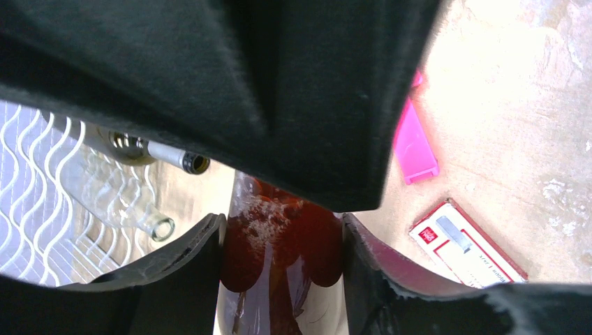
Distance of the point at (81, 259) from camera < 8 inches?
No
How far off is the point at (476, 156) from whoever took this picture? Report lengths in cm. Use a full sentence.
Measured from the camera, the point at (476, 156) is 21.2 centimeters away.
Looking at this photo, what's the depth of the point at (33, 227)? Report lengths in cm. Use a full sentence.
The camera is separated from the point at (33, 227) by 43.0 centimeters.
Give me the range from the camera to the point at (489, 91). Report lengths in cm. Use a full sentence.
From the viewpoint of this photo, the point at (489, 91) is 20.6 centimeters away.
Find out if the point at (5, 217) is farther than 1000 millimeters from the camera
No
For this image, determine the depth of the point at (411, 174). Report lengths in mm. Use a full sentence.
From the lens, the point at (411, 174) is about 224 millimeters away.
